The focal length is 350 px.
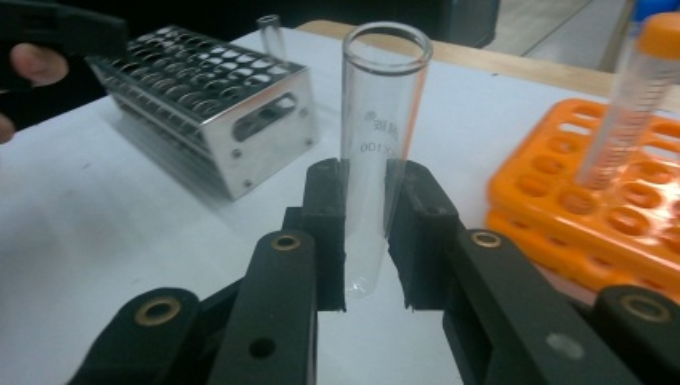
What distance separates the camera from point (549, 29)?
2161 mm

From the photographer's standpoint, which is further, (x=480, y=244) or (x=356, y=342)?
(x=356, y=342)

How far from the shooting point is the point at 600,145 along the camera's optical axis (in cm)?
17.2

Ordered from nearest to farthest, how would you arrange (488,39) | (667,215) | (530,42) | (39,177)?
1. (667,215)
2. (39,177)
3. (488,39)
4. (530,42)

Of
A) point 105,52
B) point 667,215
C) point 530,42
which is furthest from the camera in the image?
point 530,42

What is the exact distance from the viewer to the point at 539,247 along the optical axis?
0.639 ft

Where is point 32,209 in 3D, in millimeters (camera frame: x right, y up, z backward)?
(-270, -15, -305)

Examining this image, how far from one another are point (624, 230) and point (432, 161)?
0.479 ft

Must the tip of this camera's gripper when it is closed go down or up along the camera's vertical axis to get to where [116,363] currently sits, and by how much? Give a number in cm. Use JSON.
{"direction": "down", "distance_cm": 1.7}

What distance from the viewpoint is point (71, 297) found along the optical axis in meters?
0.232

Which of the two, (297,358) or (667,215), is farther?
(667,215)

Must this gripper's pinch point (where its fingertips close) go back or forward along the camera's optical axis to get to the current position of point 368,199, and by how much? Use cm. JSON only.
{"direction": "back", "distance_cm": 2.9}

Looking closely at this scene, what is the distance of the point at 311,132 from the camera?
31.8 centimetres

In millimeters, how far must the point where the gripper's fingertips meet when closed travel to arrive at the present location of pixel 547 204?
122

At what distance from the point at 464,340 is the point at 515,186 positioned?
0.483 feet

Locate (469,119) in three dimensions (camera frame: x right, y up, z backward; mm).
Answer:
(123, 69, -330)

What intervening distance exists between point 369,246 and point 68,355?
0.214 meters

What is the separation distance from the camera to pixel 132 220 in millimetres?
280

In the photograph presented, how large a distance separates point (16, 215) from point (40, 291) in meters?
0.108

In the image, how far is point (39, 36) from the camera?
18.9 centimetres

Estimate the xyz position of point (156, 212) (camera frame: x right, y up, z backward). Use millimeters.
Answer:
(-150, -17, -285)

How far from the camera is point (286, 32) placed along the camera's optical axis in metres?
0.559

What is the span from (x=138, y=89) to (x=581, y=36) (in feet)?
8.246

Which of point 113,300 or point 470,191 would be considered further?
point 470,191

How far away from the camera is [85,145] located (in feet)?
1.229

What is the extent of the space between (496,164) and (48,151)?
1.480 feet

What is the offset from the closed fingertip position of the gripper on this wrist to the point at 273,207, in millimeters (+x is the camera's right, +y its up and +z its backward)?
(-61, -6, -161)
